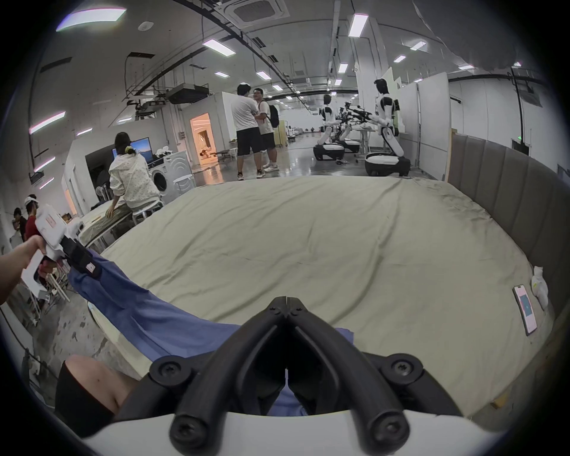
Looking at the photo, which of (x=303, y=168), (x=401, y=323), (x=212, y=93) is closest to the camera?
(x=401, y=323)

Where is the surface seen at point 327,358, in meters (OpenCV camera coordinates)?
(0.019, 0.057, 0.058)

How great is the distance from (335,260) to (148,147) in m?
6.349

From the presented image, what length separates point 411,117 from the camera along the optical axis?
2268 millimetres

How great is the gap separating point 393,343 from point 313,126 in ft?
26.036

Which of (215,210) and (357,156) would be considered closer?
(215,210)

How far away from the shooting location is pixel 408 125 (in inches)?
97.95

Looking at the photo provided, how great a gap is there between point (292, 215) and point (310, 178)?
467 mm

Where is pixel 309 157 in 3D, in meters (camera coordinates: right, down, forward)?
(0.676, -1.927, 4.326)

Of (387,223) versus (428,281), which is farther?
(387,223)

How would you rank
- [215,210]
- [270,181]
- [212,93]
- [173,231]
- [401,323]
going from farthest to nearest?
1. [212,93]
2. [270,181]
3. [215,210]
4. [173,231]
5. [401,323]

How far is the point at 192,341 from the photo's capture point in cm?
23.1

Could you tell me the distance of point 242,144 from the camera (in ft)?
8.802

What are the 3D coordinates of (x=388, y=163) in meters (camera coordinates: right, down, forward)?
(1.496, -0.934, 2.030)

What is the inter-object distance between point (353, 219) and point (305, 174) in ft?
8.401

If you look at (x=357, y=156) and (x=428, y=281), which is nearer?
(x=428, y=281)

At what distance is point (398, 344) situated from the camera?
19.3 centimetres

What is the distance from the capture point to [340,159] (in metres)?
3.541

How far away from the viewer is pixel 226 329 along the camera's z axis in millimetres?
259

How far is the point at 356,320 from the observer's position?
252 millimetres

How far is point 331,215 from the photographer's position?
57.7 cm

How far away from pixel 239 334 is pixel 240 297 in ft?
0.934

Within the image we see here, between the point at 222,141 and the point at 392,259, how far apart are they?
312.44 inches
